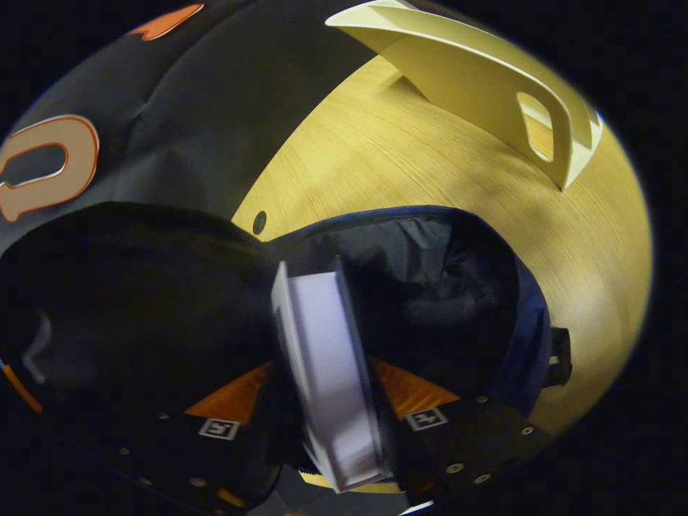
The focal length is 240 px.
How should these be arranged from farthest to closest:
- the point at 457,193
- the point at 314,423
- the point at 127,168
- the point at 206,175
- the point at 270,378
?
1. the point at 206,175
2. the point at 127,168
3. the point at 457,193
4. the point at 270,378
5. the point at 314,423

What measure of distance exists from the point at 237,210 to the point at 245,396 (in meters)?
0.55

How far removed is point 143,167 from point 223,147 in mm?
173

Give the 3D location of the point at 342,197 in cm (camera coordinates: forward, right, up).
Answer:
(29.4, 0.0, 9.1)

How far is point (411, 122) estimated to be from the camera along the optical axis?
9.03 inches

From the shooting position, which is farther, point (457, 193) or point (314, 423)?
point (457, 193)

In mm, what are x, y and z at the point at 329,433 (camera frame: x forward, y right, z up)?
(83, -2, -101)

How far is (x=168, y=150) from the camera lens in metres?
0.28

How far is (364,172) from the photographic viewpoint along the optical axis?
0.27m

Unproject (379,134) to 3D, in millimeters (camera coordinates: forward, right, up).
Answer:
(262, 55, 186)

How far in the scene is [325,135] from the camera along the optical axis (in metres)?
0.34

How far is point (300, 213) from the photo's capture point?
348 millimetres

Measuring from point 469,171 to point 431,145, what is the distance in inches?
2.32

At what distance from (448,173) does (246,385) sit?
0.846 ft

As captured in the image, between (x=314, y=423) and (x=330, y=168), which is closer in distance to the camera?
(x=314, y=423)

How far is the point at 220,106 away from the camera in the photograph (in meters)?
0.27

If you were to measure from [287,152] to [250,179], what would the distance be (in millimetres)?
132

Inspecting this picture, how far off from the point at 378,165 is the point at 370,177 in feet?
0.07

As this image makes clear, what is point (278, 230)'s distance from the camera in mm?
384

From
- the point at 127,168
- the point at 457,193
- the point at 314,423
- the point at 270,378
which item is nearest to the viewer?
the point at 314,423

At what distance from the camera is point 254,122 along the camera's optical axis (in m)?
0.34

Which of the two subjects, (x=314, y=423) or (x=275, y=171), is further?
(x=275, y=171)

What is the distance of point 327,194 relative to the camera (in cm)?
31.4
